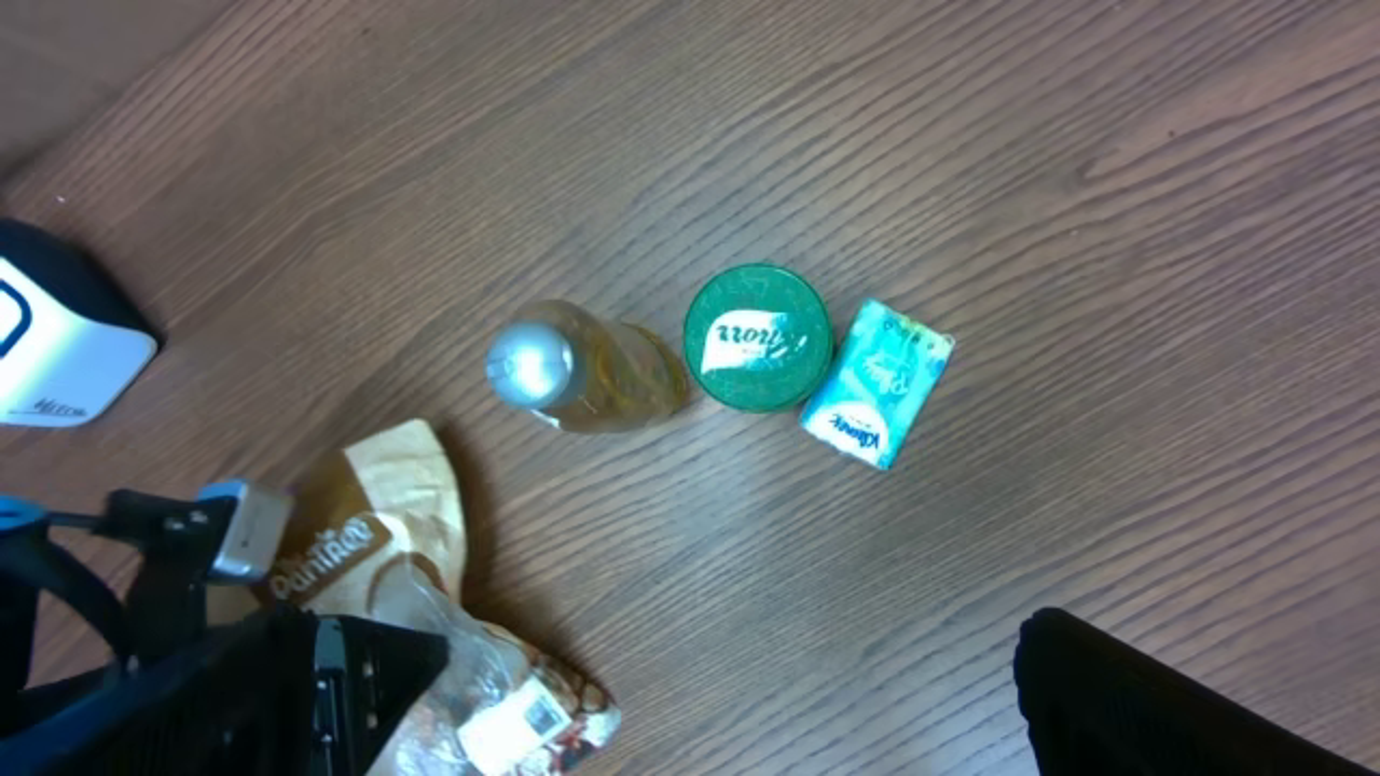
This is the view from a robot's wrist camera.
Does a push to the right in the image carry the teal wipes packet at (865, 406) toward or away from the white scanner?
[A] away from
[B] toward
A
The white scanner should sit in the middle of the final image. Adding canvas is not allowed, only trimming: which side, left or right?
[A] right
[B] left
A
